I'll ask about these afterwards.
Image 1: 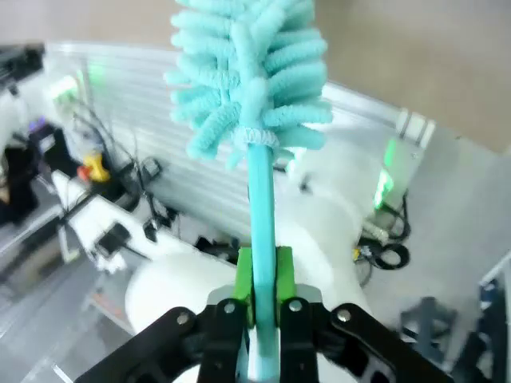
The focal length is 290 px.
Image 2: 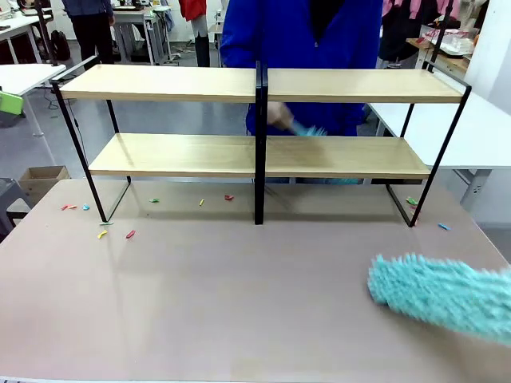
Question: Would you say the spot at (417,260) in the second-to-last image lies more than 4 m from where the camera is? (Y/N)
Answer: N

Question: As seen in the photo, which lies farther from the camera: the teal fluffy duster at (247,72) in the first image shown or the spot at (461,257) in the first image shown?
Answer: spot at (461,257) in the first image shown

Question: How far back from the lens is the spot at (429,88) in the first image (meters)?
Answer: 0.238

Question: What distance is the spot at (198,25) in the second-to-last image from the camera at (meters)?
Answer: 0.109

